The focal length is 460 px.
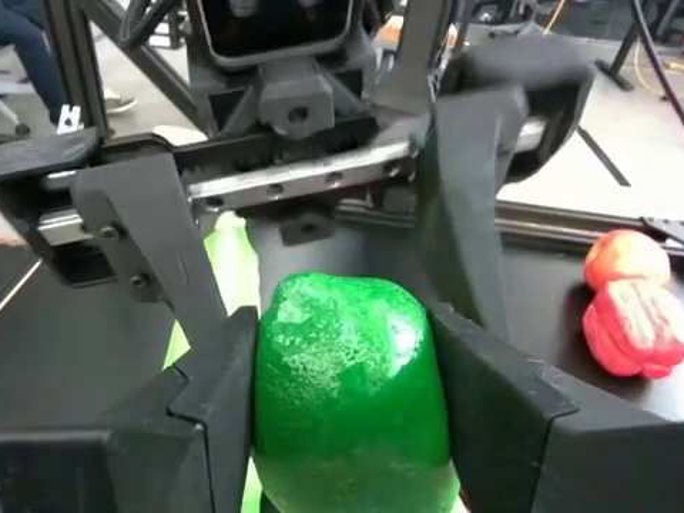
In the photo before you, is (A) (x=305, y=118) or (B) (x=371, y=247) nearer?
(A) (x=305, y=118)

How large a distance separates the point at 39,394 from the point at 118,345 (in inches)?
2.63

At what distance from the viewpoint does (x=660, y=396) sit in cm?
41.0

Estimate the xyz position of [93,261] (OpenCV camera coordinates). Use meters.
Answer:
(-0.086, 0.002, 0.153)

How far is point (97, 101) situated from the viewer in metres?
0.482

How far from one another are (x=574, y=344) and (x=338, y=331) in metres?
0.424

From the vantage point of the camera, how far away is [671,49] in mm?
4075

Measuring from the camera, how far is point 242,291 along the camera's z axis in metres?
0.382

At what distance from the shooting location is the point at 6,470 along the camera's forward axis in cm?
3.3

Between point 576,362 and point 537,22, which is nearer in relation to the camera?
point 576,362

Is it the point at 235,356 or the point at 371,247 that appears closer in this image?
the point at 235,356

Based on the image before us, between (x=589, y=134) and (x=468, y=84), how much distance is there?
3180 mm

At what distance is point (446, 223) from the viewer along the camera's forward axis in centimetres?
12.1

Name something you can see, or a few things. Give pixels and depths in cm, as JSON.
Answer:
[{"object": "lime", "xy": [348, 392], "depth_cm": 8.4}]

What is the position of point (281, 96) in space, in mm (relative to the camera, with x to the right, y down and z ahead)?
(-17, -46, 130)

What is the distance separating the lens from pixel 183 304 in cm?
11.5

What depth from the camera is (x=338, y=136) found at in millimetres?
147

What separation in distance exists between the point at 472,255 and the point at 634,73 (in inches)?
175.28
